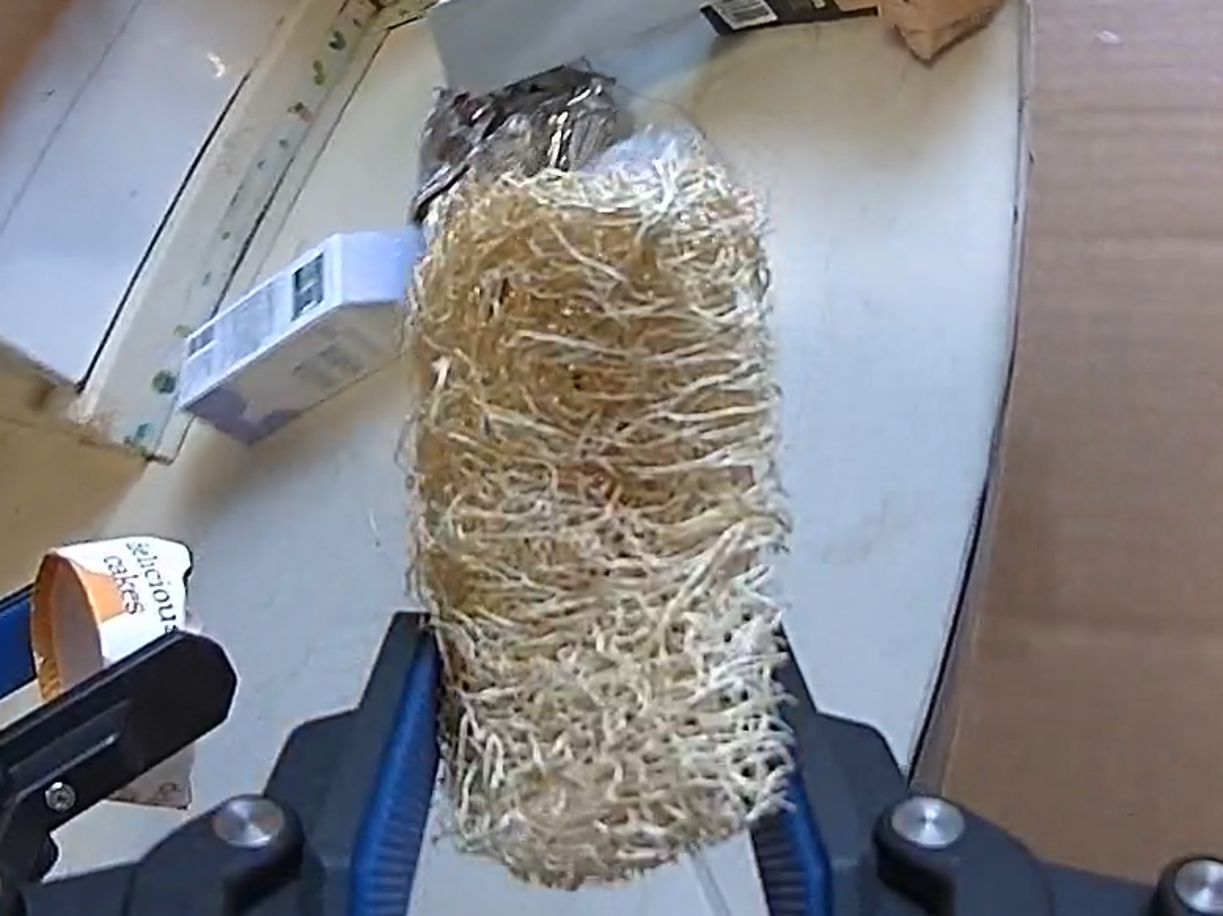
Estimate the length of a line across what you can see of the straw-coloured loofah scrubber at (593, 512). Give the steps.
True size ~ 4.1 cm
Opposite edges: (411, 524), (783, 501)
Apparent size = sqrt((783 - 411)**2 + (524 - 501)**2) = 373 px
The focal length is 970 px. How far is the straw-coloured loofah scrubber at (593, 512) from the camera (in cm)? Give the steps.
Distance = focal length * true size / apparent size = 970 * 4.1 / 373 = 10.7 cm
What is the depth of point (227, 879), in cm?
7.0
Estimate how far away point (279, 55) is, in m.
0.438
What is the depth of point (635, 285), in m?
0.101
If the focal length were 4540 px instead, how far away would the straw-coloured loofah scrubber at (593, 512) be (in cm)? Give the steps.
Distance = focal length * true size / apparent size = 4540 * 4.1 / 373 = 49.9 cm
